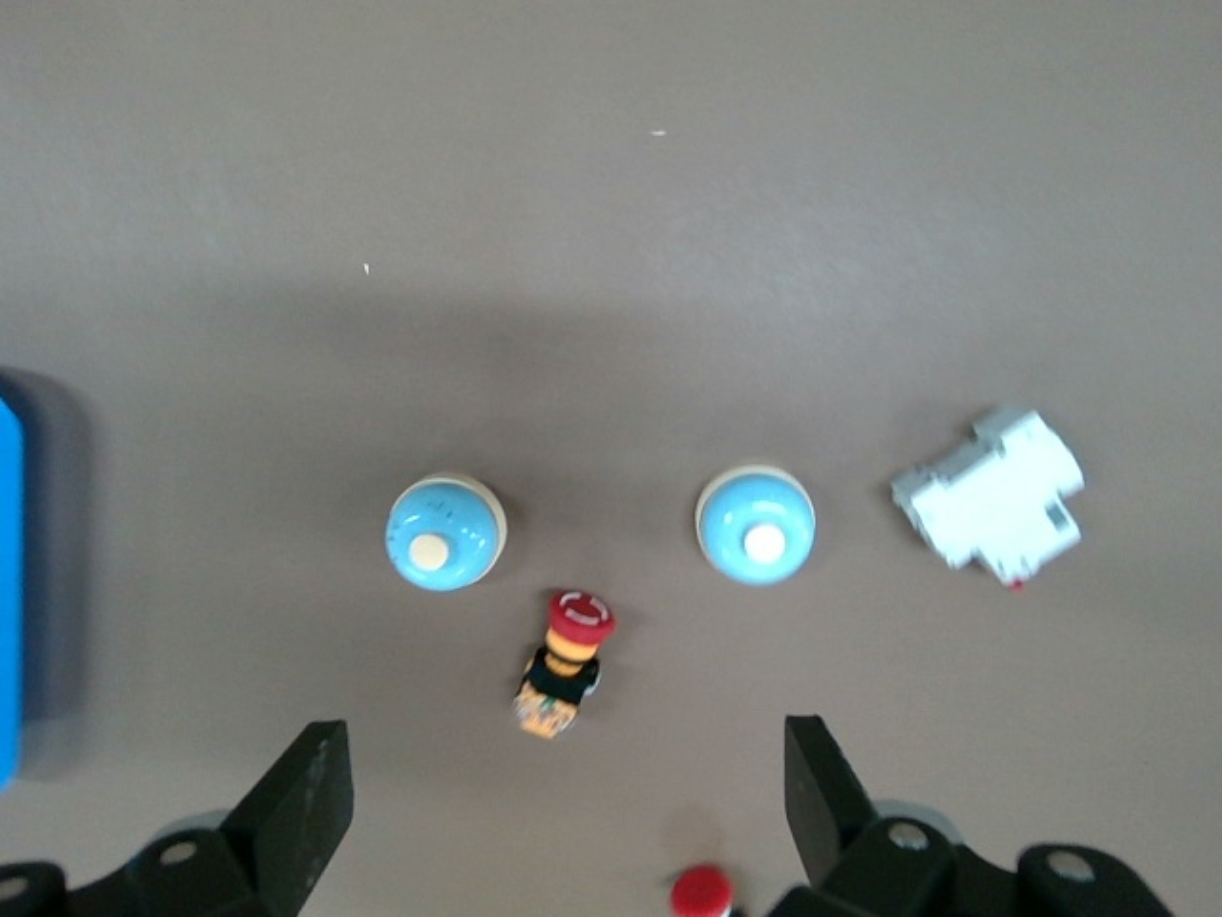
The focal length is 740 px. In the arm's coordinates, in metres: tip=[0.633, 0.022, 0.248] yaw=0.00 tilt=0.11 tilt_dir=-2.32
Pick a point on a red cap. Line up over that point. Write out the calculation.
Red cap: at (583, 616)
Where the gripper would land: (625, 480)
Offset right in the image: about -0.022 m
Offset up in the image: about -0.069 m
Image right, in the arm's axes = (cos(yaw), sin(yaw)) = (cos(0.00), sin(0.00)) = (1.000, 0.000)
Image up, in the arm's axes = (-sin(yaw), cos(yaw)) = (0.000, 1.000)
Move = offset right * image right + offset up * image up = -0.022 * (1.000, 0.000) + (-0.069) * (0.000, 1.000) = (-0.022, -0.069) m
Target = tip + move = (0.633, 0.022) + (-0.022, -0.069) = (0.611, -0.047) m
Length of the move = sqrt((-0.022)^2 + (-0.069)^2) = 0.072 m
Already lined up (within 0.02 m)? 0.072 >= 0.02, so no
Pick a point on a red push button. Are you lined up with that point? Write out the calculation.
Red push button: at (701, 889)
Where the gripper would land: (625, 480)
Offset right in the image: about 0.045 m
Offset up in the image: about -0.249 m
Image right, in the arm's axes = (cos(yaw), sin(yaw)) = (cos(0.00), sin(0.00)) = (1.000, 0.000)
Image up, in the arm's axes = (-sin(yaw), cos(yaw)) = (0.000, 1.000)
Move = offset right * image right + offset up * image up = 0.045 * (1.000, 0.000) + (-0.249) * (0.000, 1.000) = (0.045, -0.249) m
Target = tip + move = (0.633, 0.022) + (0.045, -0.249) = (0.678, -0.227) m
Length of the move = sqrt(0.045^2 + (-0.249)^2) = 0.253 m
Lined up (within 0.02 m)? 0.253 >= 0.02, so no
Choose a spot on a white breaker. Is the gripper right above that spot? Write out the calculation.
White breaker: at (991, 497)
Where the gripper would land: (625, 480)
Offset right in the image: about 0.183 m
Offset up in the image: about 0.000 m
Image right, in the arm's axes = (cos(yaw), sin(yaw)) = (cos(0.00), sin(0.00)) = (1.000, 0.000)
Image up, in the arm's axes = (-sin(yaw), cos(yaw)) = (0.000, 1.000)
Move = offset right * image right + offset up * image up = 0.183 * (1.000, 0.000) + 0.000 * (0.000, 1.000) = (0.183, 0.000) m
Target = tip + move = (0.633, 0.022) + (0.183, 0.000) = (0.816, 0.022) m
Length of the move = sqrt(0.183^2 + 0.000^2) = 0.183 m
Lined up (within 0.02 m)? 0.183 >= 0.02, so no
